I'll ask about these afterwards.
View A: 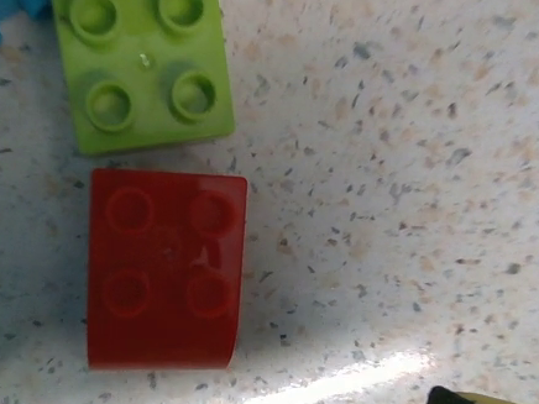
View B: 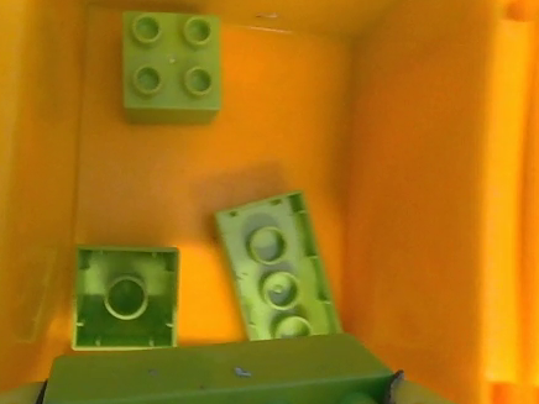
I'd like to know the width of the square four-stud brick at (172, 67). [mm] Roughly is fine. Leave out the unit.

31

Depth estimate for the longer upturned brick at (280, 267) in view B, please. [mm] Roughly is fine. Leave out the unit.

166

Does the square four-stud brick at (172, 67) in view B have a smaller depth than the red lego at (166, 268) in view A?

No.

